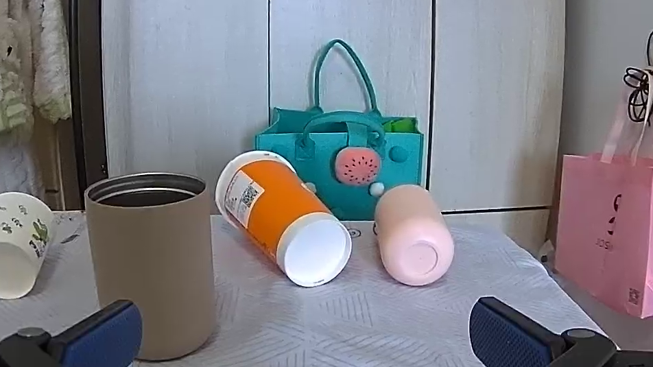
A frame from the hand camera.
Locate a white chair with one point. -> There isn't a white chair in this view.
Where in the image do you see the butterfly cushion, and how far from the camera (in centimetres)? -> There isn't a butterfly cushion in this view.
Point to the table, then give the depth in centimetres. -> column 367, row 348, 31.4cm
